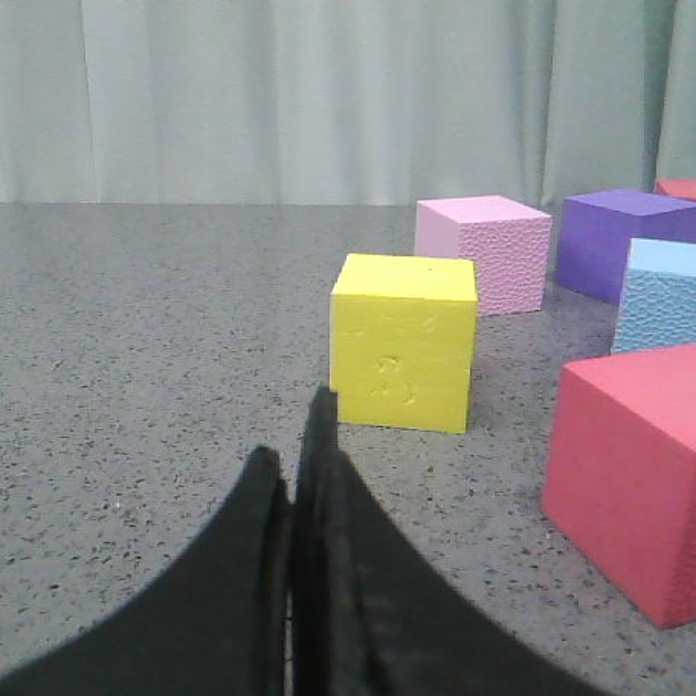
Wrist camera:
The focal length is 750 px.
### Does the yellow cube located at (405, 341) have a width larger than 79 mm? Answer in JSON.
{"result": false}

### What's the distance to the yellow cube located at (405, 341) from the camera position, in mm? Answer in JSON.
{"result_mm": 313}

